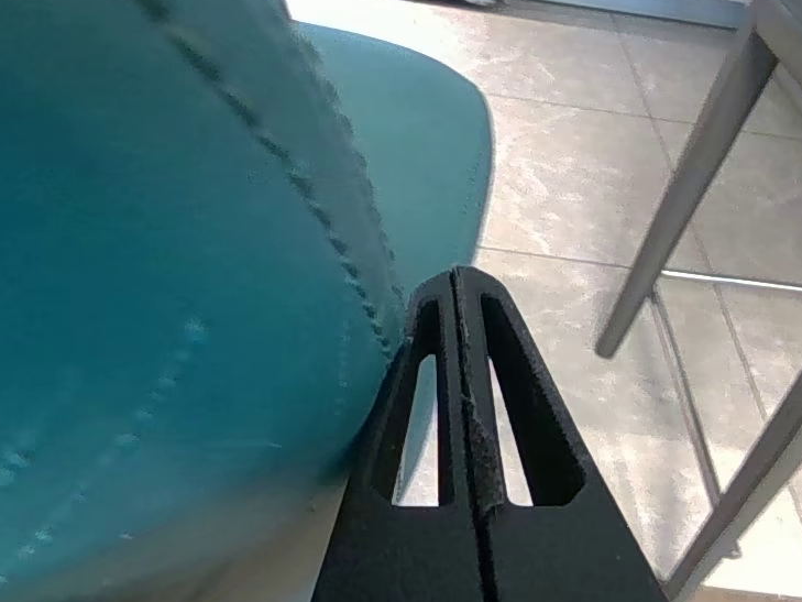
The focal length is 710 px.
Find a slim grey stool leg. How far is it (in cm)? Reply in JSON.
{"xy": [746, 72], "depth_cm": 82.8}
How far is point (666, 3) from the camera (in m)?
2.182
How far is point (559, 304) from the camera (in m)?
1.229
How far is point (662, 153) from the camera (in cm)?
165.5
